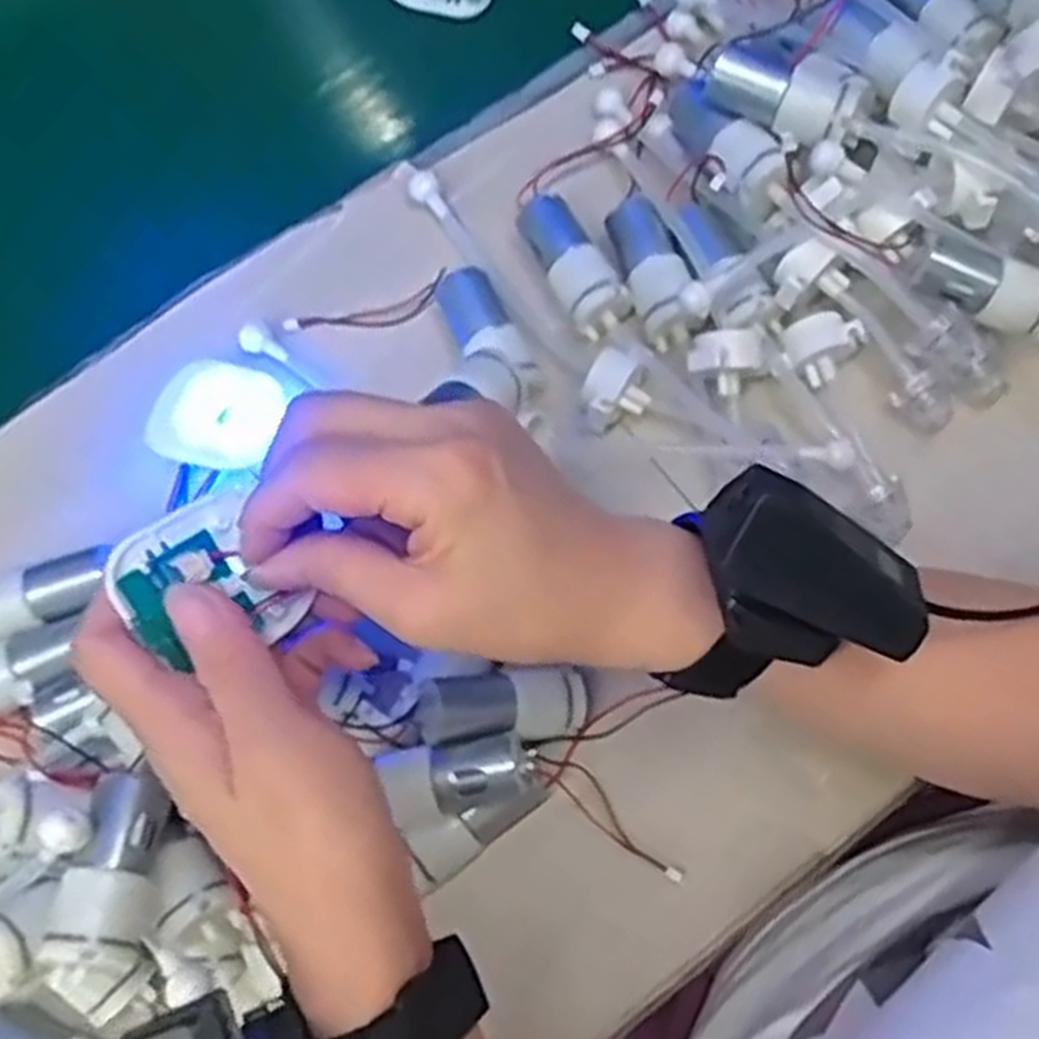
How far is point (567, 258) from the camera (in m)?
0.43
